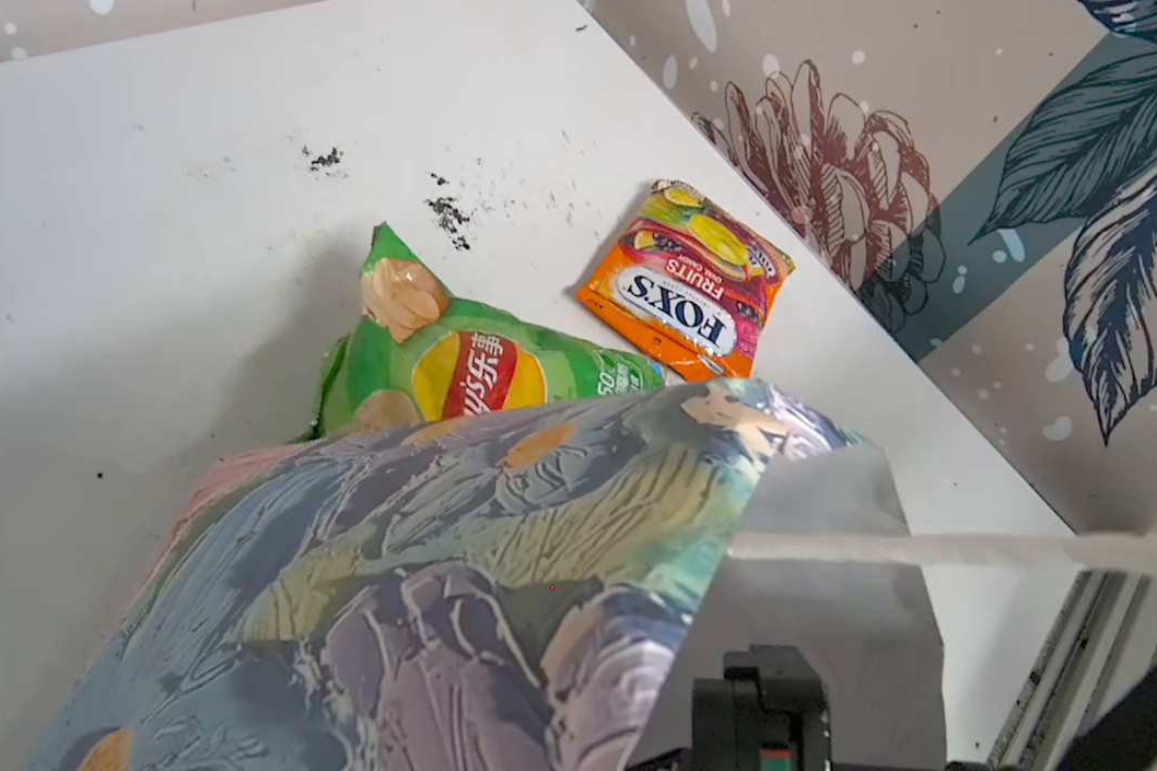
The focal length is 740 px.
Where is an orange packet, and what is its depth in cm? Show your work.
Position in the image: (686, 281)
Opposite edges: (620, 236), (759, 335)
Size in pixels = √((759 - 620)² + (335 - 236)²) = 171 px
Physical size ≈ 12.4 cm
Distance = focal length × physical size / size in pixels = 740 × 12.4 / 171 = 53.7 cm
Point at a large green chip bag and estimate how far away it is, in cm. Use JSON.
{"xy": [437, 354], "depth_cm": 40.0}
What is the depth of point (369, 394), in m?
0.361
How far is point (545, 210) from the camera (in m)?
0.566
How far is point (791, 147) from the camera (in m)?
0.697
